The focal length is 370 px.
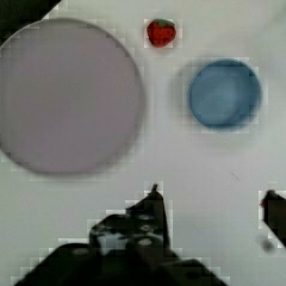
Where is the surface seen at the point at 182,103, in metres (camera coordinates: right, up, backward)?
(0.065, 0.065, -0.592)

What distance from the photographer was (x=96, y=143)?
0.58 m

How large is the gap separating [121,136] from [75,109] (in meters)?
0.09

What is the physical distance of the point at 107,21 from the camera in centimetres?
58.3

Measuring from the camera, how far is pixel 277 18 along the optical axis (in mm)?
600

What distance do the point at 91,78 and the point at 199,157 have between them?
215 mm

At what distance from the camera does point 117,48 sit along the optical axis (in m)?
0.58

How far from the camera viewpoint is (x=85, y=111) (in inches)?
22.73

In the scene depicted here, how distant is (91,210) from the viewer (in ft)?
1.93

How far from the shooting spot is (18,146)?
22.60 inches

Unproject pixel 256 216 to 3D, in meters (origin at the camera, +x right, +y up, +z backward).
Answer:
(0.185, -0.119, -0.596)

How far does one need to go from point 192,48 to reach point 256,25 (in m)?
0.11

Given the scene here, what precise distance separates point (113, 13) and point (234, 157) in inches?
11.89

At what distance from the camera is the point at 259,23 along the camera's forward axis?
0.60m
